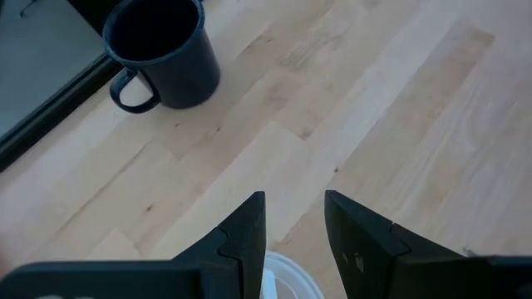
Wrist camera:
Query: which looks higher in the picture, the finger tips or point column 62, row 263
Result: the finger tips
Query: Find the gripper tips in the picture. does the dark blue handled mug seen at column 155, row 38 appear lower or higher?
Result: higher
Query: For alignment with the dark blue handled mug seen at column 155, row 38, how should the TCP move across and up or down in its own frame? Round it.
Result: 14cm left and 7cm up
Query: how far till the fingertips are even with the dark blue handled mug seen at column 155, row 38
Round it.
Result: ~24cm
